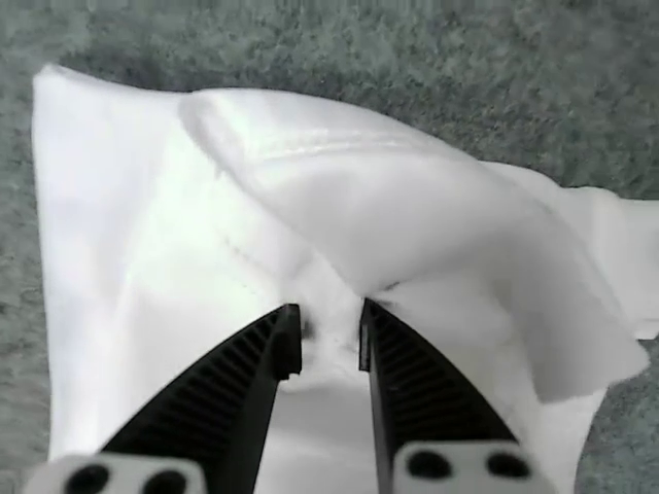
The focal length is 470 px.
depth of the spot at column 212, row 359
10.4 cm

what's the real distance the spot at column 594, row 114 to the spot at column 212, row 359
12.1 cm

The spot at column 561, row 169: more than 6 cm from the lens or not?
Yep

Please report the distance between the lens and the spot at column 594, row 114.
13.1 cm

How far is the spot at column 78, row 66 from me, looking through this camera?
12.4 cm

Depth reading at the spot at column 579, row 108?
13.0 cm

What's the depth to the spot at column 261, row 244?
13.1 cm

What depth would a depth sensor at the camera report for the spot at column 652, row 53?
12.5 cm

